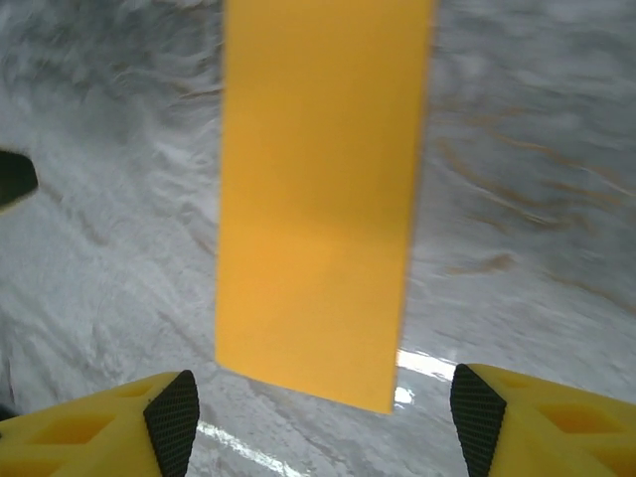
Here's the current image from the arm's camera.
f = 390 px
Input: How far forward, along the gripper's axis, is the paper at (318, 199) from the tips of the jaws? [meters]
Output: 0.094 meters
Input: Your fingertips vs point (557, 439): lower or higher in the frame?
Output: higher
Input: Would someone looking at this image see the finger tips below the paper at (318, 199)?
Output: yes
